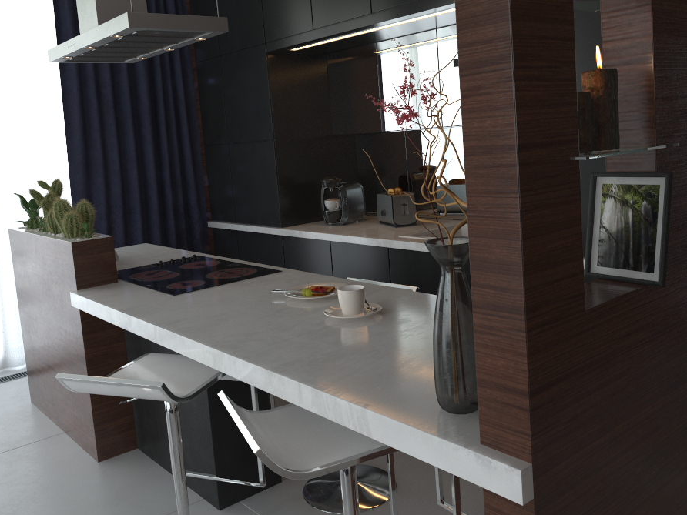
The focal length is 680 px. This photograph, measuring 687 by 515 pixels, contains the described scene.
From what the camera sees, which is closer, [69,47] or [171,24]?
[171,24]

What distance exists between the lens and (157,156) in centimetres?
488

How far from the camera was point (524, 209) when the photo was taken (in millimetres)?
1076

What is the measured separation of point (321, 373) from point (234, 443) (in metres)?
1.06

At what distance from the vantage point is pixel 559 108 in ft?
3.66

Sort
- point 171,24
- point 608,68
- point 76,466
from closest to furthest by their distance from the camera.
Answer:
point 608,68, point 171,24, point 76,466

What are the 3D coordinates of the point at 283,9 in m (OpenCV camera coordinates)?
(-0.35, -1.47, 3.95)

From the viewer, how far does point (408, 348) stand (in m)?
1.78

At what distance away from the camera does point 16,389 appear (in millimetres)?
4019

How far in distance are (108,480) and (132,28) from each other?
182 centimetres

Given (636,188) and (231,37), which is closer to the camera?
(636,188)

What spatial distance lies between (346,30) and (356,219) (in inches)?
48.9

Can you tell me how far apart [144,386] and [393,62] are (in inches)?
108

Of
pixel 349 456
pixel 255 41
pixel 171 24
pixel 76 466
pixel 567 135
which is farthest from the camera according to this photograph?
pixel 255 41

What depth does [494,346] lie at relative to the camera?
1160 millimetres

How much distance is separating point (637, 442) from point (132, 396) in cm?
130

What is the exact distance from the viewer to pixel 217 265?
3184mm

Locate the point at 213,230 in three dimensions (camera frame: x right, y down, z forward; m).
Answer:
(-0.97, -0.20, 5.06)

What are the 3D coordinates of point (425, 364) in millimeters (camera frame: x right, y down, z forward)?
(196, 255, 1650)

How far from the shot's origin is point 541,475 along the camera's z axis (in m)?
1.16

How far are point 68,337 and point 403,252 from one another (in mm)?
1644

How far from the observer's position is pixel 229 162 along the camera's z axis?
472 centimetres
